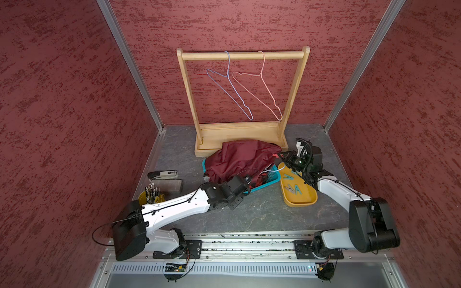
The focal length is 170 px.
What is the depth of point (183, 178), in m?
0.975
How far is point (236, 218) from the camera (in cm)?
84.2
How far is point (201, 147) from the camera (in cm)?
111.6
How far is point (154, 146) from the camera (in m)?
1.182
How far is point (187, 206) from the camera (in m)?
0.488
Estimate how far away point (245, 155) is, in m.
0.880
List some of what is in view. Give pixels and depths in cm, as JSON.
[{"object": "wooden clothes rack", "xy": [207, 136], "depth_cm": 117.9}]
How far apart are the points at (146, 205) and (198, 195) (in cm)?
14.4
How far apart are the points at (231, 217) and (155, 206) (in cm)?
47.5
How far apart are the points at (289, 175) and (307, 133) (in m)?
0.391
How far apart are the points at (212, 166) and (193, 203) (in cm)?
31.5
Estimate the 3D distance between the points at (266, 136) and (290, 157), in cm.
40.4
